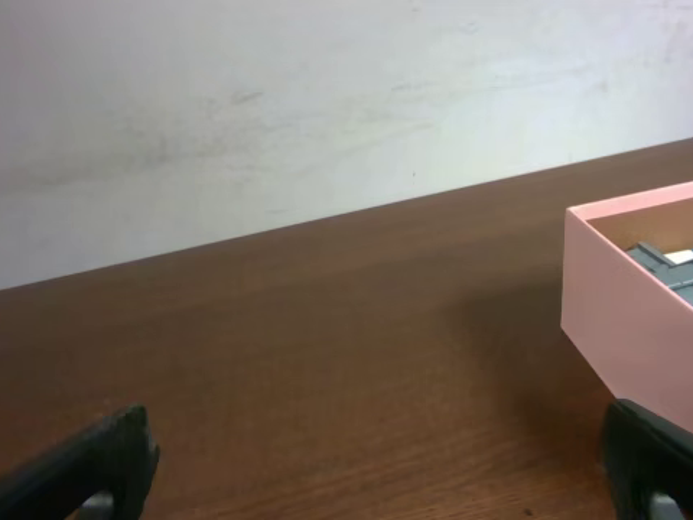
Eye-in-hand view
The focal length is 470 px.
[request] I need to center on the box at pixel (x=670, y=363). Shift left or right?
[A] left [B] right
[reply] [B]
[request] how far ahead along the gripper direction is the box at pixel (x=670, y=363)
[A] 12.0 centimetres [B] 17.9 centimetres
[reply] [A]
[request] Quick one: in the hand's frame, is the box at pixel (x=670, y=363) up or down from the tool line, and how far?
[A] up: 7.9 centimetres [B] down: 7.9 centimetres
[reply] [B]
